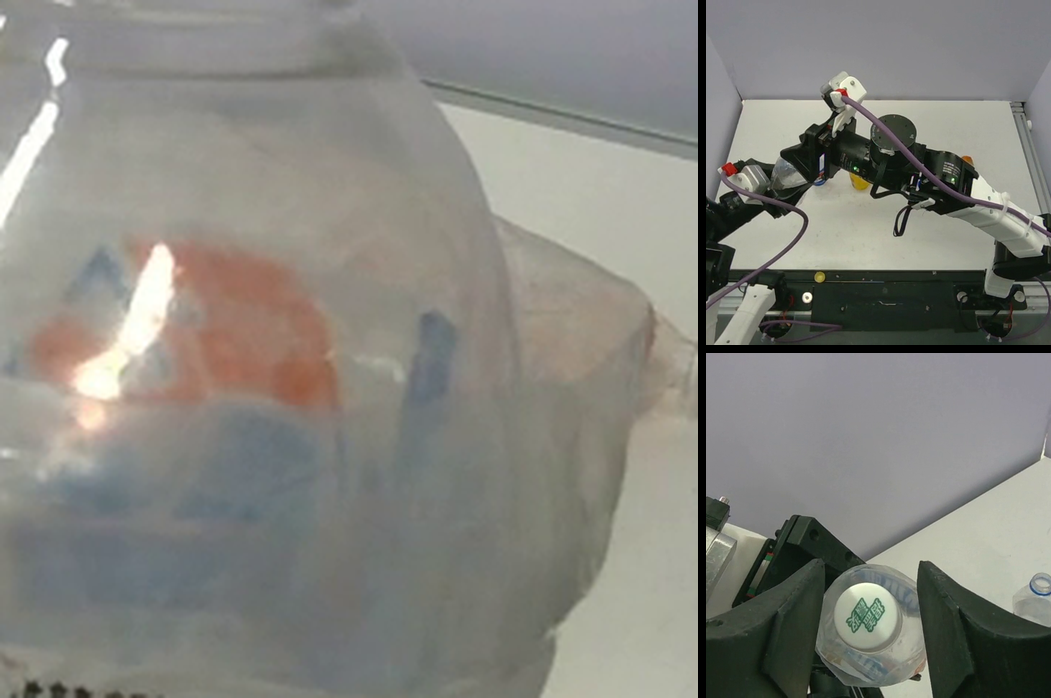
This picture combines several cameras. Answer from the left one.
When the spot at pixel (648, 178) and the spot at pixel (84, 607) are compared by distance to the camera, the closer is the spot at pixel (84, 607).
From the lens, the spot at pixel (658, 241) is about thirty-three inches away.
A straight line from the spot at pixel (646, 155) to the spot at pixel (640, 270) would be five inches long.
The spot at pixel (640, 270) has a depth from the camera of thirty-two inches.
The vector from the spot at pixel (512, 125) to the spot at pixel (556, 158) has a length of two inches.
distance from the spot at pixel (658, 241) to the spot at pixel (84, 607) is roughly thirty-three inches
The distance between the lens and the spot at pixel (556, 158) is thirty-six inches.
